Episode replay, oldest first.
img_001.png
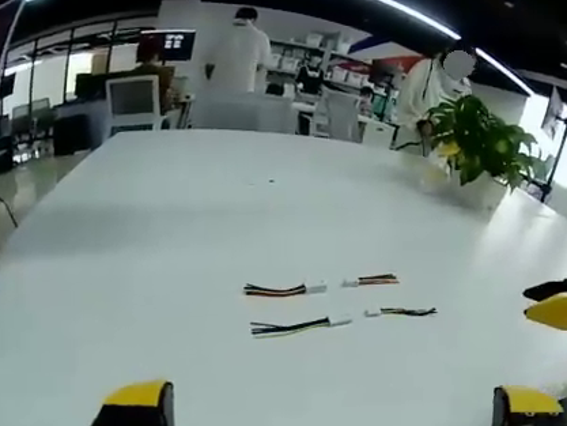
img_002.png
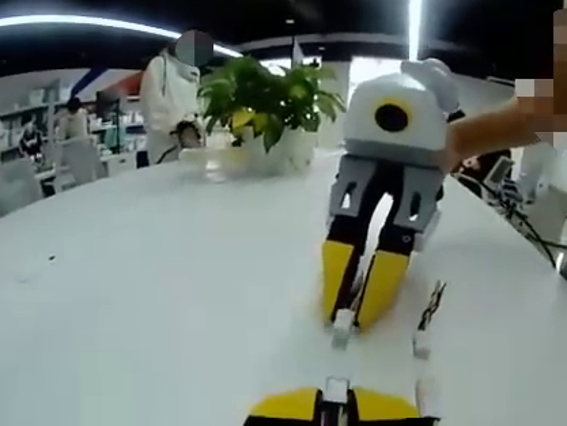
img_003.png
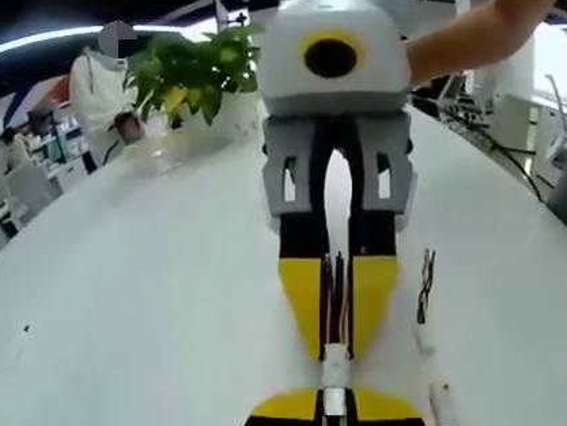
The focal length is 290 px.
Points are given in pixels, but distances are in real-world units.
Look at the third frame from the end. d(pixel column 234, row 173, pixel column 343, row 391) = 52.1 cm
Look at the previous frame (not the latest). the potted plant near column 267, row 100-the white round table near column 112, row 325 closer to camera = The white round table
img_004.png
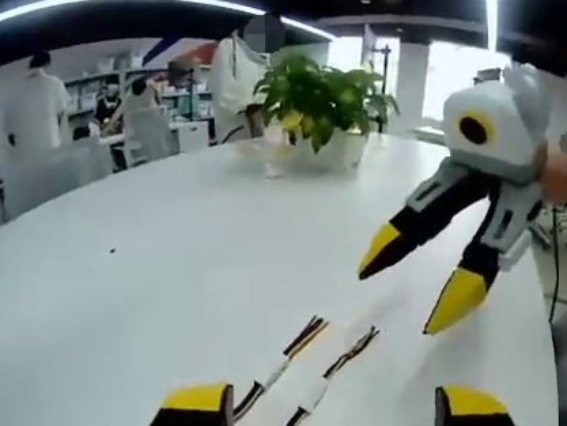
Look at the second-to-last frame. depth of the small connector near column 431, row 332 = 14.0 cm
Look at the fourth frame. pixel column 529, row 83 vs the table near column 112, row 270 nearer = Pixel column 529, row 83
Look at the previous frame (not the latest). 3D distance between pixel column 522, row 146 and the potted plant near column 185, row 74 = 366.7 cm
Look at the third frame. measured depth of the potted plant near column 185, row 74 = 54.4 cm
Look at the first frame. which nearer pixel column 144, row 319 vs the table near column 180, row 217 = Pixel column 144, row 319
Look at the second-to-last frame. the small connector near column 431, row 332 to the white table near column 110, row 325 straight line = 24.3 cm
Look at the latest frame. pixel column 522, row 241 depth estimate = 14.8 cm
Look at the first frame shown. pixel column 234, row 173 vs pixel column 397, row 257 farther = Pixel column 234, row 173
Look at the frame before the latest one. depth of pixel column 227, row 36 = 55.4 cm
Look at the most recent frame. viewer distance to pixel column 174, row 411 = 7.5 cm
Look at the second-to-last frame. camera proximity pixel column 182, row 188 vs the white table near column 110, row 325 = The white table near column 110, row 325
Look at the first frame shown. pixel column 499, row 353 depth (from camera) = 23.2 cm
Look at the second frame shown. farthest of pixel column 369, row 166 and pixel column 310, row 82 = Pixel column 310, row 82
